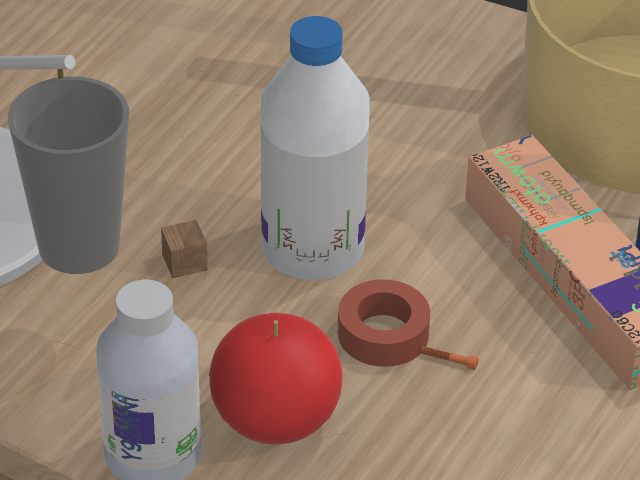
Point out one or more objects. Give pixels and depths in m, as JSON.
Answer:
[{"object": "cup", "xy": [72, 179], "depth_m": 1.220}]

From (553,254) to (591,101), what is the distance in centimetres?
11.6

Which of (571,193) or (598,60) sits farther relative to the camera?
(598,60)

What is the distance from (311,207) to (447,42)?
263 mm

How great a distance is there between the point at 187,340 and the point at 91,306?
0.163m

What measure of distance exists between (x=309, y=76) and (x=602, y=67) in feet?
0.658

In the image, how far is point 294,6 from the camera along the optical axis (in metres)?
1.579

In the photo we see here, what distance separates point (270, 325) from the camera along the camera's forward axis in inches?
49.17

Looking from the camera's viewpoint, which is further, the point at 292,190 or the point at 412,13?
the point at 412,13

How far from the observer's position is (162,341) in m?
1.193

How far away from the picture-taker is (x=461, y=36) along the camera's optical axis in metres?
1.556

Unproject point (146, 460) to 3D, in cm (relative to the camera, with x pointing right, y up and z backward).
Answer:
(-9.5, -12.1, -123.6)

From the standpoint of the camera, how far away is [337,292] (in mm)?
1367

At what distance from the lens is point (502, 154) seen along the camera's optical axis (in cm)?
140.6

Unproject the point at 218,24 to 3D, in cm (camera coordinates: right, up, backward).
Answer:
(-7.0, 15.0, -156.2)

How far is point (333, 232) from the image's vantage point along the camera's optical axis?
1352 mm

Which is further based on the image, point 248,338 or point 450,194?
point 450,194

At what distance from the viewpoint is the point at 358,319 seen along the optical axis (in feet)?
4.342
